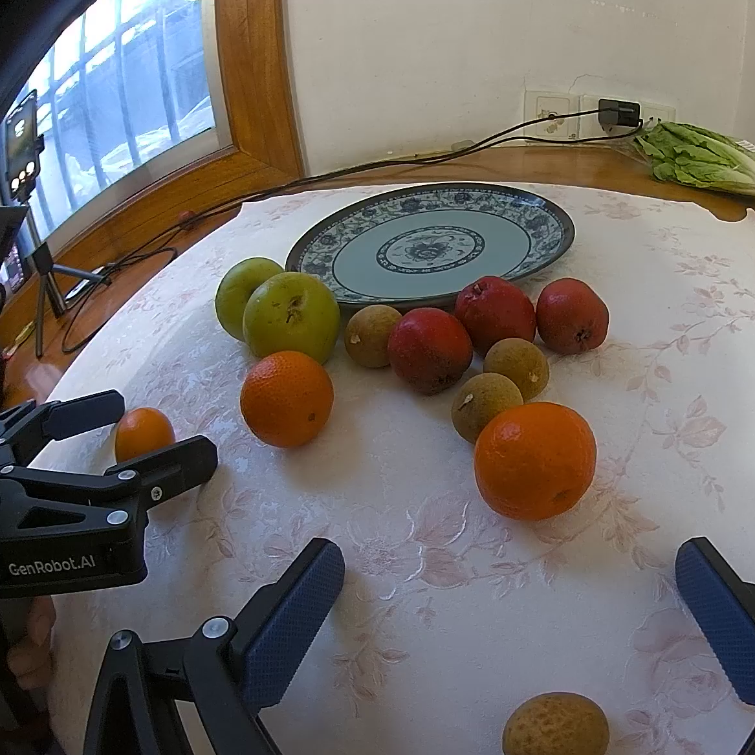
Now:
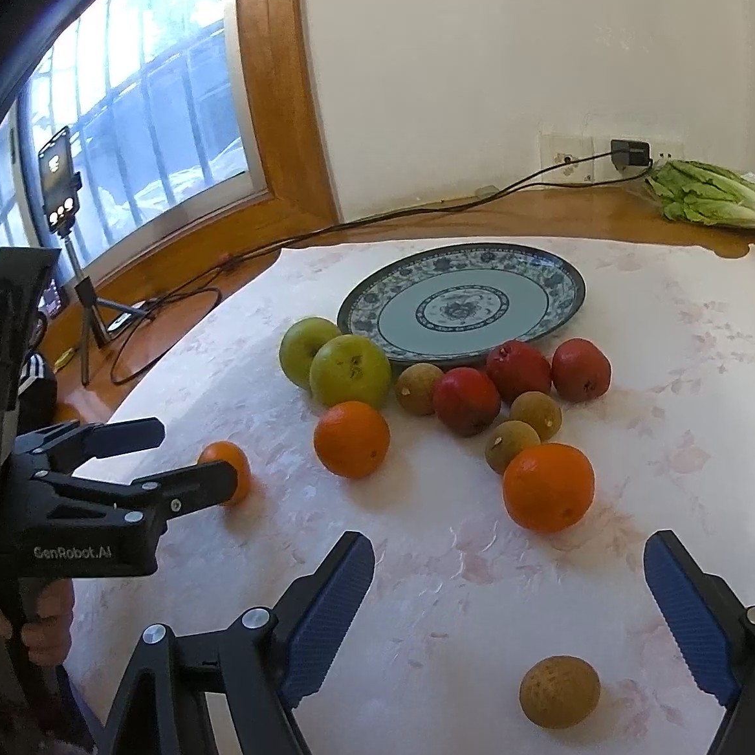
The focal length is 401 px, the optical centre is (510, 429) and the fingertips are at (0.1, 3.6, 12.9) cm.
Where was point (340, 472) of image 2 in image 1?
[272, 440]
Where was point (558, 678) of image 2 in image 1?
[557, 731]
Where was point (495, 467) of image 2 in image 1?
[465, 433]
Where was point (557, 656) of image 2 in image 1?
[552, 695]
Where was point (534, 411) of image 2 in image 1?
[515, 361]
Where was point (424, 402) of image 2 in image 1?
[377, 351]
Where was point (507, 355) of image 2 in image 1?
[482, 293]
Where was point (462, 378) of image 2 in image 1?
[425, 320]
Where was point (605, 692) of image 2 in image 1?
[613, 733]
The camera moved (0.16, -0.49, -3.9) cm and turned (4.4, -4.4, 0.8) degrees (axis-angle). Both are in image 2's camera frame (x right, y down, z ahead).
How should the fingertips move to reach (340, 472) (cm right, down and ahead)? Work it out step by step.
Same point in image 1: (272, 440)
Lens distortion: too large to triangulate
Estimated depth ≈ 17.1 cm
Right of the camera ≈ -7.8 cm
Down from the camera ≈ 2.0 cm
Offset = (right, down, depth) - fingertips = (-7.8, 2.0, 17.1) - (0.1, 3.6, 12.9) = (-7.9, -1.6, 4.2) cm
Between the fingers? no
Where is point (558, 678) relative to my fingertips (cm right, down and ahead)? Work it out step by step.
Same point in image 1: (557, 731)
Lens distortion: too large to triangulate
Estimated depth ≈ 10.0 cm
Right of the camera ≈ 1.4 cm
Down from the camera ≈ 7.3 cm
Offset = (right, down, depth) - fingertips = (1.4, 7.3, 10.0) - (0.1, 3.6, 12.9) = (1.3, 3.7, -2.9) cm
Between the fingers? no
